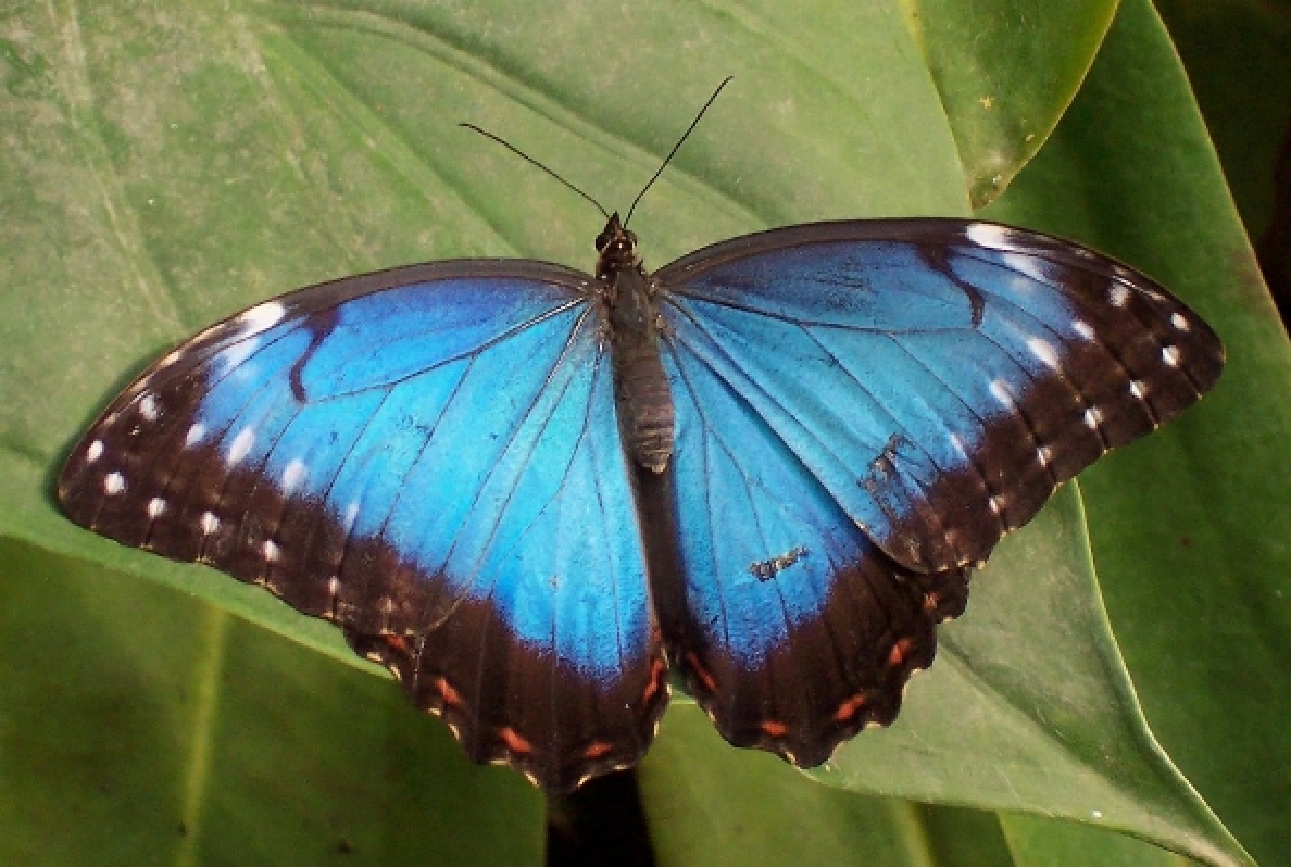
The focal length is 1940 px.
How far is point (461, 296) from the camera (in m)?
0.188
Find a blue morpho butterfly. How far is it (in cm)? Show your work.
Pixel: (642, 463)
Edges: (85, 524), (1216, 377)
Apparent size = √((1216 − 85)² + (524 − 377)²) = 1141 px
Actual size ≈ 11.0 cm
Distance from the camera = focal length × actual size ÷ apparent size = 1940 × 11.0 ÷ 1141 = 18.7 cm
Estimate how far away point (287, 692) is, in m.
0.221
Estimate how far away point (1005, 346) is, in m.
0.186
